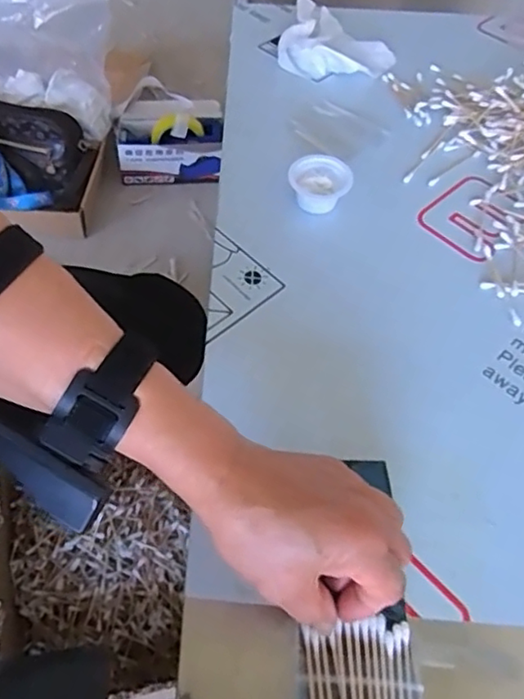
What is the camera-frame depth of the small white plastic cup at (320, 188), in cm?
52.6
